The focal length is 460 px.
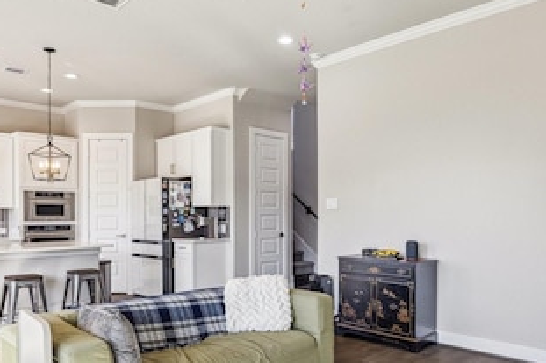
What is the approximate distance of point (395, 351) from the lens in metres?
4.09

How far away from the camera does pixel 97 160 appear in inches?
281

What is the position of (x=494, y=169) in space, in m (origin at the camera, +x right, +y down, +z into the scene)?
(1.94, -0.09, 4.13)

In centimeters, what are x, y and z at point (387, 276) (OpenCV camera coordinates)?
(108, 92, 432)

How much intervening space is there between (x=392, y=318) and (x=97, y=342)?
9.76 ft

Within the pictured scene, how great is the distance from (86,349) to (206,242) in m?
4.36

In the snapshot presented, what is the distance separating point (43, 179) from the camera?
688 centimetres

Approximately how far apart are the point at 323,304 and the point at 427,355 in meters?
1.52

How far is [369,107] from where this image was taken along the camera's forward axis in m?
5.09

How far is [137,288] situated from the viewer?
6.80m

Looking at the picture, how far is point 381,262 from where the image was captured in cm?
437

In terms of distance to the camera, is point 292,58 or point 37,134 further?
point 37,134

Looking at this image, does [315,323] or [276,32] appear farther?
[276,32]

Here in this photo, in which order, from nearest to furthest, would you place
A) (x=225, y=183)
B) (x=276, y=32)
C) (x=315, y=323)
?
1. (x=315, y=323)
2. (x=276, y=32)
3. (x=225, y=183)

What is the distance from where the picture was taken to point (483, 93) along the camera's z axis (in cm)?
424

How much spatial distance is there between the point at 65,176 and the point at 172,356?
505cm

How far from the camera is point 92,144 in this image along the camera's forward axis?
7.17 meters

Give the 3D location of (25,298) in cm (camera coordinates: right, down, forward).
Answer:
(-259, 124, 460)

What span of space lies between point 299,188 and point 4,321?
5.40 meters

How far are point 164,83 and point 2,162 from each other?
2.76 metres

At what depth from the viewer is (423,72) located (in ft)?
15.3

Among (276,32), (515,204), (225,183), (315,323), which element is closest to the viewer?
(315,323)

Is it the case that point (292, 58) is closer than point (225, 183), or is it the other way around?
point (292, 58)
